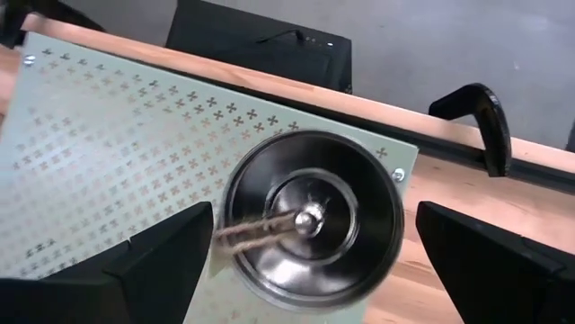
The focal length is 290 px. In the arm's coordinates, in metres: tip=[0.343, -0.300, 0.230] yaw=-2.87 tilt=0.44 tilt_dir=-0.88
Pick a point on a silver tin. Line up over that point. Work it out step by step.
Silver tin: pixel (309, 220)
Going straight down, the gripper lands at: (335, 199)
Offset right in the image: about -0.015 m
Offset up in the image: about -0.013 m
Image right, in the arm's axes = (cos(yaw), sin(yaw)) = (cos(-2.87), sin(-2.87)) = (-0.963, -0.268)
Image up, in the arm's axes = (-sin(yaw), cos(yaw)) = (0.268, -0.963)
Move = offset right * image right + offset up * image up = -0.015 * (-0.963, -0.268) + (-0.013) * (0.268, -0.963) = (0.011, 0.017) m
Goal = tip + move = (0.343, -0.300) + (0.011, 0.017) = (0.354, -0.283) m
Length of the move = sqrt(0.011^2 + 0.017^2) = 0.02025 m
Lined up already (within 0.02 m)? 0.02025 >= 0.02, so no
